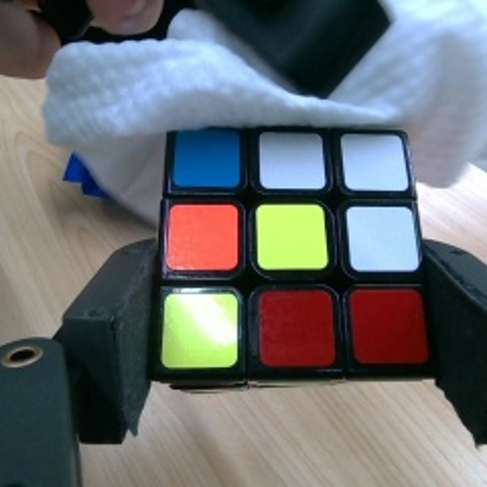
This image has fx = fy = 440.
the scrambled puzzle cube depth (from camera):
8.7 centimetres
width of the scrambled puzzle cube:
5.4 centimetres
